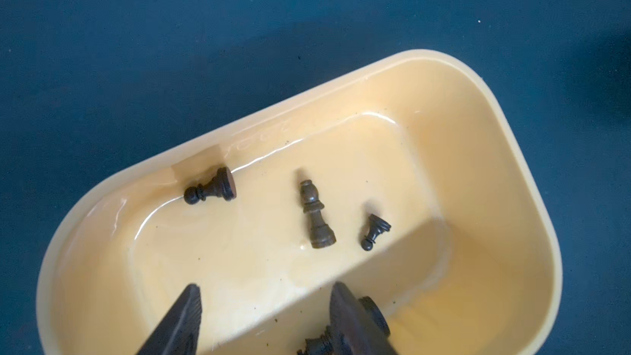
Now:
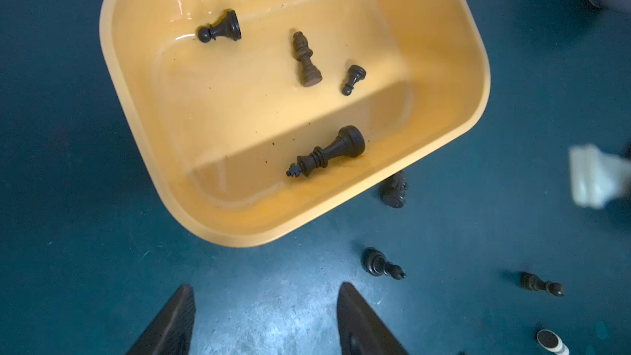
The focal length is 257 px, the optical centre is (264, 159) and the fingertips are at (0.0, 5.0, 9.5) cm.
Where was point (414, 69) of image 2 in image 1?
[450, 209]
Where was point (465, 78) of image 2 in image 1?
[525, 261]
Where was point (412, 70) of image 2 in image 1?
[448, 209]
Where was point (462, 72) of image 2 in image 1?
[525, 254]
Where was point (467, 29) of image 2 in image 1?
[528, 201]
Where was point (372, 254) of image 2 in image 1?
out of view
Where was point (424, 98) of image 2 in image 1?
[465, 250]
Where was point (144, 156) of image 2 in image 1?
out of view
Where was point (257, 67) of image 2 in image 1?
[256, 225]
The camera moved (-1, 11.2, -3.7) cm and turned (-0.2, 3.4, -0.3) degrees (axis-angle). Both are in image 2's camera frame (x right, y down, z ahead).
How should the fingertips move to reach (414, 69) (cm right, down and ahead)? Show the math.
Same point in image 1: (450, 209)
Lens distortion: small
Corrected for the turn = (450, 209) rotated by (0.2, -3.4, 0.3) degrees = (427, 207)
Shift in y = 207 - 69 = 138 px
Pixels from centre = 207 - 159 = 48 px
Depth = (focal length · move down - pixels from centre · move ahead) / shift = (257 · 11.2 - 48 · (-3.7)) / 138 = (2878.4 - (-177.6)) / 138 = 3056 / 138 = 22.1 cm
Right of the camera ≈ 12.9 cm
Down from the camera ≈ -7.3 cm
Offset = (right, down, depth) - fingertips = (12.9, -7.3, 22.1) - (0.0, 5.0, 9.5) = (12.9, -12.3, 12.6) cm
Between the fingers? no
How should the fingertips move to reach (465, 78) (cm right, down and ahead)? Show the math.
Same point in image 1: (525, 261)
Lens distortion: small
Corrected for the turn = (525, 261) rotated by (0.2, -3.4, 0.3) degrees = (495, 256)
Shift in y = 256 - 78 = 178 px
Pixels from centre = 256 - 159 = 97 px
Depth = (focal length · move down - pixels from centre · move ahead) / shift = (257 · 11.2 - 97 · (-3.7)) / 178 = (2878.4 - (-358.9)) / 178 = 3237.3 / 178 = 18.2 cm
Right of the camera ≈ 14.3 cm
Down from the camera ≈ -5.4 cm
Offset = (right, down, depth) - fingertips = (14.3, -5.4, 18.2) - (0.0, 5.0, 9.5) = (14.3, -10.4, 8.7) cm
Between the fingers? no
